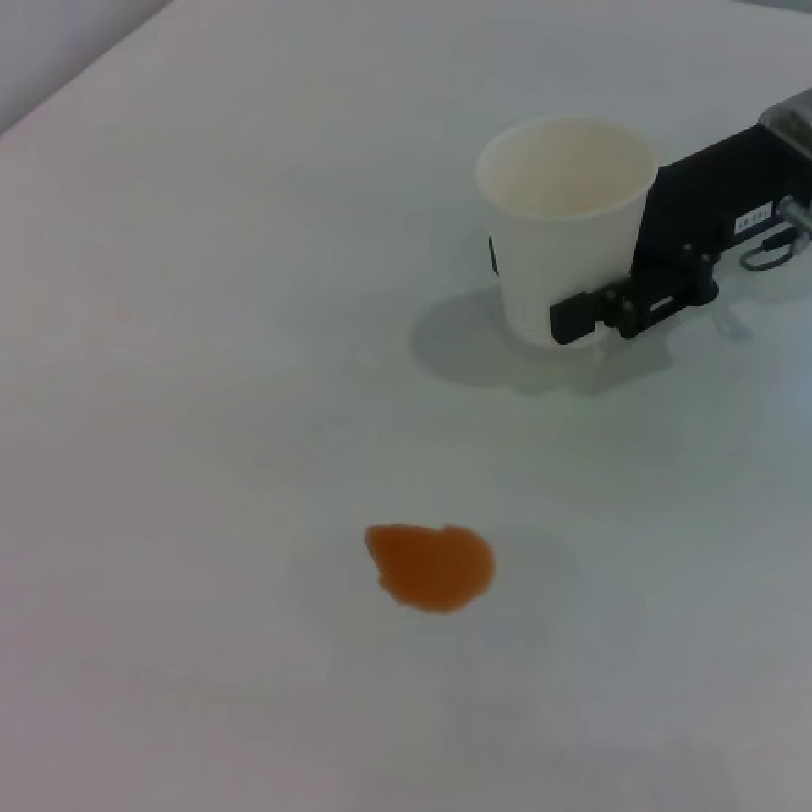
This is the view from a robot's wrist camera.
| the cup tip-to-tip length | 101 mm |
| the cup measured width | 64 mm |
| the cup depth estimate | 405 mm |
